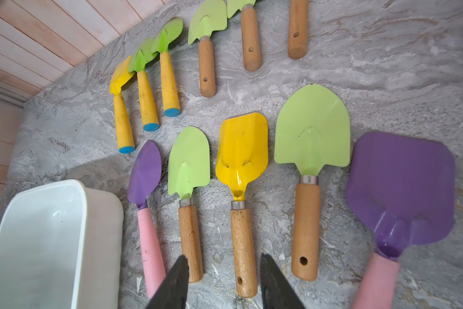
What is the projected distance from the fingertips to the shovel at column 313, row 127 along the approach direction? Tell me briefly.

Approximately 12.8 cm.

Looking down the gripper's axis, how far ahead of the tips is the light green pointed spade at column 190, row 165? Tell me briefly.

About 15.8 cm along the axis.

How far above or below the gripper's pointing line does the shovel at column 313, row 127 sit in the in-hand camera? Answer in a sentence.

Nudge it 3.1 cm up.

